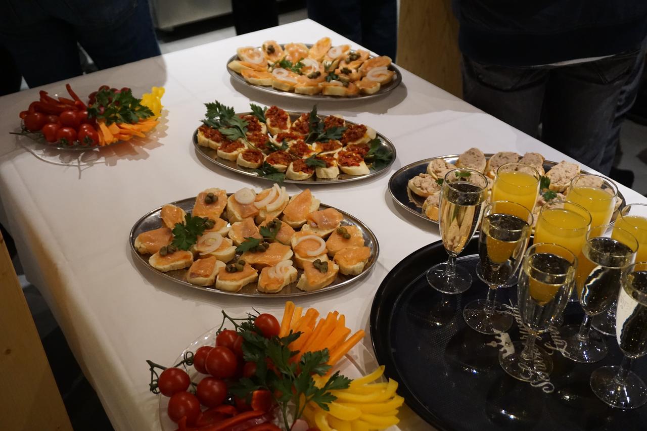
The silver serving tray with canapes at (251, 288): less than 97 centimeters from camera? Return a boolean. False
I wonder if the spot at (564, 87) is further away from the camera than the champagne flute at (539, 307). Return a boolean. True
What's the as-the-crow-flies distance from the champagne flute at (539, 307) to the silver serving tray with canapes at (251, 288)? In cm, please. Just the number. 42.9
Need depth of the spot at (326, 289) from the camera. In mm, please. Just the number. 1314
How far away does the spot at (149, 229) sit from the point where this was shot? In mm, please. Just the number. 1429
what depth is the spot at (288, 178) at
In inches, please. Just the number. 61.7
